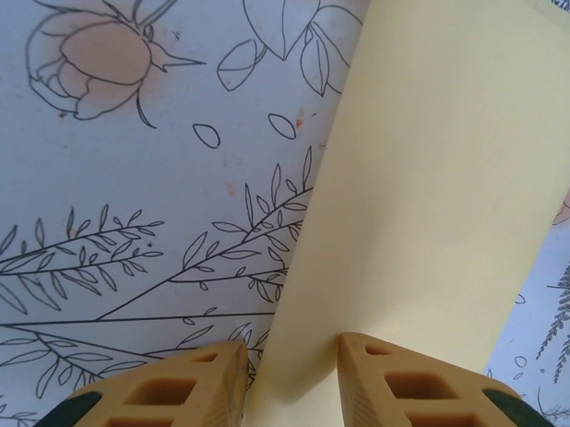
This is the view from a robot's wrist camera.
The real-world distance between the spot at [28, 328] and the spot at [439, 144] is approximately 0.101 m.
As the crow flies, the spot at [129, 207] to the spot at [556, 143] is 0.120 m.
Of the spot at [129, 207] and the spot at [556, 143], the one in front from the camera's view is the spot at [129, 207].
In camera coordinates, the spot at [211, 400] has a depth of 0.064 m.
The spot at [239, 135] is at a depth of 0.073 m.
